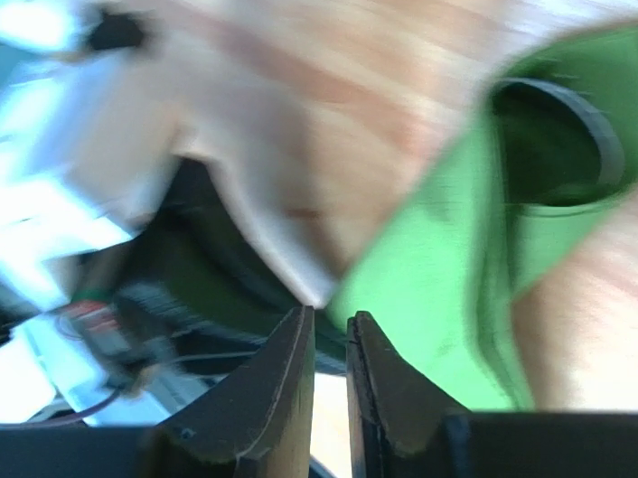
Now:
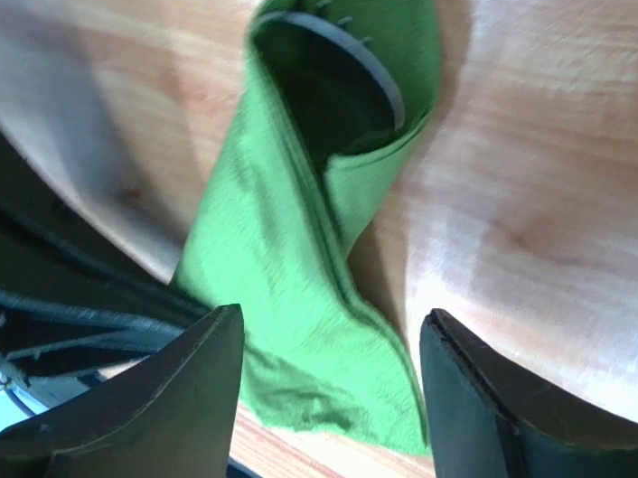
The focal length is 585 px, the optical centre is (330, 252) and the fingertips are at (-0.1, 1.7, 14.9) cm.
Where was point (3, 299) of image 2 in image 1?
[209, 327]
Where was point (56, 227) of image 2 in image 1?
[251, 264]
